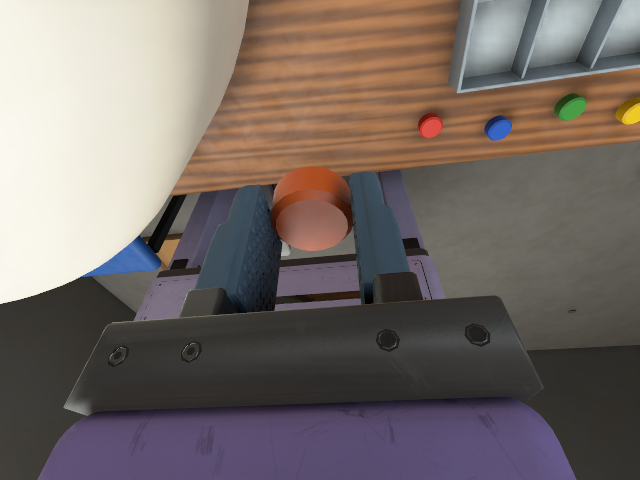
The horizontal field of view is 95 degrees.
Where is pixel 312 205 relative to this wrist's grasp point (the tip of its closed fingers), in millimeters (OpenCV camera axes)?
(0, -1, -15)

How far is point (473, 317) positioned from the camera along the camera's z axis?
0.062 metres

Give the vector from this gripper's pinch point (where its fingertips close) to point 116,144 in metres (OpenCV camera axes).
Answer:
(-0.131, -0.051, 0.063)

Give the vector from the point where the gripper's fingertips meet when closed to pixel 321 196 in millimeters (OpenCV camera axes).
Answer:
(4, -5, -17)

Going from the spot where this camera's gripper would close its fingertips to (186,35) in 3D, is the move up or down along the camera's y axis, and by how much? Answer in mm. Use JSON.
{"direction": "up", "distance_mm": 116}

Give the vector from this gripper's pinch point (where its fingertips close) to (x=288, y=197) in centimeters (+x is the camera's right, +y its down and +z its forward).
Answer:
(-0.9, -0.5, -1.6)

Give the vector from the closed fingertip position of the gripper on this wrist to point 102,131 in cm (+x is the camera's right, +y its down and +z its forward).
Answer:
(-13.1, -5.5, 5.1)

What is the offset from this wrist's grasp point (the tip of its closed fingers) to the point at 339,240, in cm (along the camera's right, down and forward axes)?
(1.2, 1.2, 0.0)

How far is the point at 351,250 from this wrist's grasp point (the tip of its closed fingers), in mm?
1680

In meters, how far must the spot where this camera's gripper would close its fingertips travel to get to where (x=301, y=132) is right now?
0.405

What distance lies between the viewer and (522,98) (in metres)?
0.455

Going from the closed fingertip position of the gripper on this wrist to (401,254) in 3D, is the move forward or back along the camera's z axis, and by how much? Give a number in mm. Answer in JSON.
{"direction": "back", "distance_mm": 47}

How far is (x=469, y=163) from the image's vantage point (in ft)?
4.409

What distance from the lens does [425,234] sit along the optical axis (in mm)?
1690

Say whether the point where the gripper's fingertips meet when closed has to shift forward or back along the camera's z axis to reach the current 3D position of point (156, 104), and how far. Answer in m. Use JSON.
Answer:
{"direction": "forward", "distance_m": 0.062}

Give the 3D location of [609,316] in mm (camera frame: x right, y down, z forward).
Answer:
(2359, 623, 2392)

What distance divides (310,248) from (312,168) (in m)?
0.036

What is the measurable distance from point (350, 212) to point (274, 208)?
31mm

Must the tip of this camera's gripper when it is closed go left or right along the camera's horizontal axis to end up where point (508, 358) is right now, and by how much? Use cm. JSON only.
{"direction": "right", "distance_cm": 3.9}

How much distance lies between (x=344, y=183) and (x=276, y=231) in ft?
0.118
